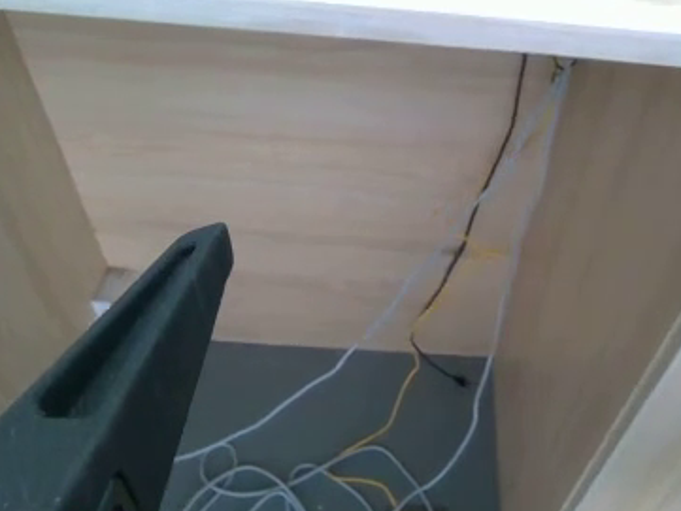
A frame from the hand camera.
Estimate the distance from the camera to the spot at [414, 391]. approx. 1.2 m
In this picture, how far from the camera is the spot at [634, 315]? approx. 0.5 m
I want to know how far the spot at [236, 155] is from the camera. approx. 1.0 m
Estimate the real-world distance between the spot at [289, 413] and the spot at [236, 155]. approx. 0.5 m
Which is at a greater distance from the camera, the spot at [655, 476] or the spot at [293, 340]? the spot at [293, 340]
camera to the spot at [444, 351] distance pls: approx. 1.3 m
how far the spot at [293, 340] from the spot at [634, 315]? approx. 0.9 m
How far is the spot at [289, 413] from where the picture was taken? approx. 1.2 m
